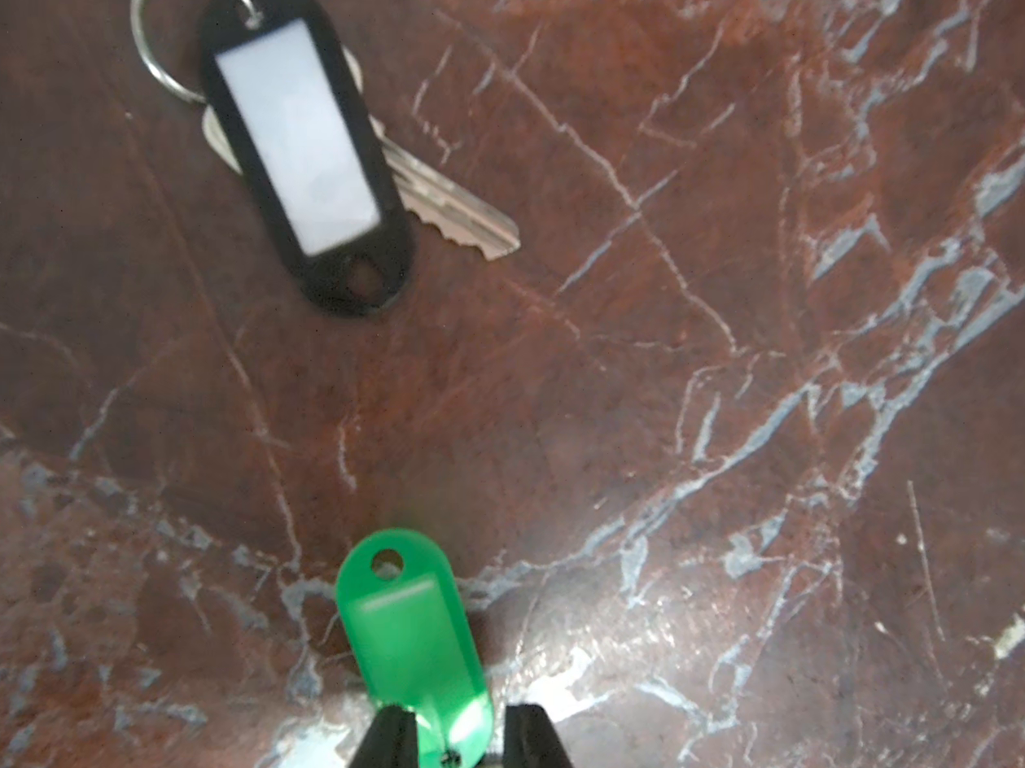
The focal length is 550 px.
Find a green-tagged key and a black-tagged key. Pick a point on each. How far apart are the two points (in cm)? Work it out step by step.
Green-tagged key: pixel (409, 631), depth ≈ 10.4 cm
Black-tagged key: pixel (307, 141), depth ≈ 8.7 cm
Offset across the image ≈ 8.0 cm
Depth offset = 10.4 - 8.7 = 1.7 cm
Straight-line distance = √(offset across the image² + depth offset²) = √(8.0² + 1.7²) = 8.2 cm
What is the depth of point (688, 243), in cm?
10.2
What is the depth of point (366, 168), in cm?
8.9
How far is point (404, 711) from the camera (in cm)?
9.1
